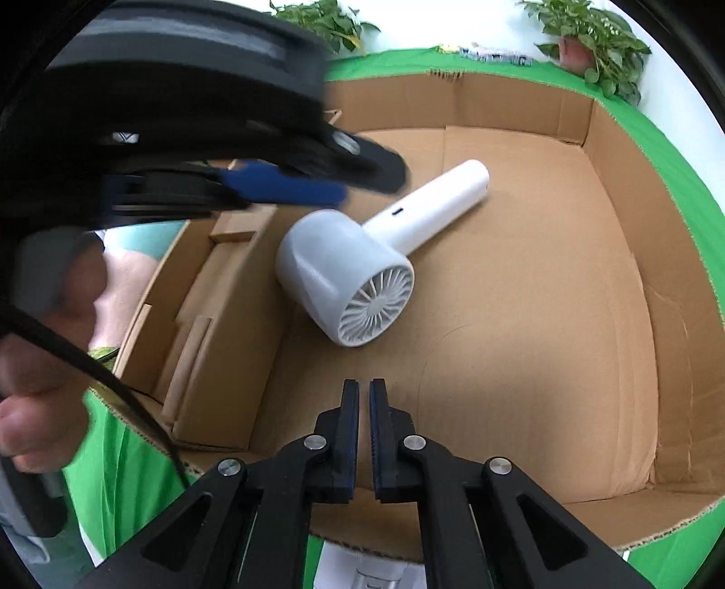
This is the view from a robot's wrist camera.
Is the surface at [320, 347] more distant from the camera than 0.4 m?
no
Which of the surface at [257, 453] and the surface at [495, 485] is at the front, depth-wise?
the surface at [495, 485]
Which one is closer up, the surface at [462, 466] or the surface at [565, 460]?
the surface at [462, 466]
Not the pixel distance, the real one: how far is the surface at [320, 347] from the surface at [257, 453] (m)?
around 0.079 m
Compute the depth of the surface at [218, 471] in camera coordinates. In m, please.
around 0.066 m
Straight-line distance, the surface at [565, 460] to the surface at [462, 466] (m)?
around 0.094 m
Tell me if the surface at [473, 484] is nearer to the camera than 0.03 m.
no
